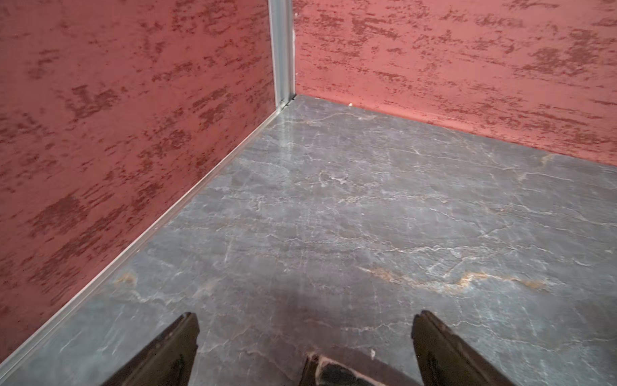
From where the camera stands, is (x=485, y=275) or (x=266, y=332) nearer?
(x=266, y=332)

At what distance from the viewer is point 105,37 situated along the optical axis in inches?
7.89

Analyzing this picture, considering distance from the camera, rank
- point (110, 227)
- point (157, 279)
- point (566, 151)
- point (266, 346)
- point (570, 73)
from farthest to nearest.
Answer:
point (566, 151), point (570, 73), point (110, 227), point (157, 279), point (266, 346)

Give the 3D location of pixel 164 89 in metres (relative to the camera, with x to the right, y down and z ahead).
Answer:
(-0.170, -0.114, 0.264)

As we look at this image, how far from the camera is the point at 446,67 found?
37.6 centimetres

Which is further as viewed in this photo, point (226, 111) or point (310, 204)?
point (226, 111)

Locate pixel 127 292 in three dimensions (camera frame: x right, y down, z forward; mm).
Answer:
(-160, 82, 196)

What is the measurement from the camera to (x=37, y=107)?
17.5 cm

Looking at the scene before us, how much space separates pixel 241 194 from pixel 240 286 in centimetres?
10.9

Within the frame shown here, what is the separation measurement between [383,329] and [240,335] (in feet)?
0.379

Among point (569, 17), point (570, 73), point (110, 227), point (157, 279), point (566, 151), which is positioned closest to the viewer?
point (157, 279)

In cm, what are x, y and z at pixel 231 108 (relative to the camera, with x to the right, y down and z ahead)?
(-13.1, -13.4, 38.2)

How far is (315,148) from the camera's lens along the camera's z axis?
34.6 centimetres

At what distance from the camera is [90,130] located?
8.28 inches

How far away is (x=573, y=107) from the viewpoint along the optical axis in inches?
13.53

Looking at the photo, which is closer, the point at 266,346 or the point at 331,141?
the point at 266,346

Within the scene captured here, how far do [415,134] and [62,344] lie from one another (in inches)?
18.26

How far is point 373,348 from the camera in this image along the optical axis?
17.6 centimetres

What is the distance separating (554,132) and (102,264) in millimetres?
666

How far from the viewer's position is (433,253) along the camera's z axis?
0.232 meters

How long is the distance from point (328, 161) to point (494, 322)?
23.4cm

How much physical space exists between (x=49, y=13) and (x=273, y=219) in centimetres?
23.4

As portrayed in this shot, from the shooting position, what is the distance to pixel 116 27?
0.206 meters
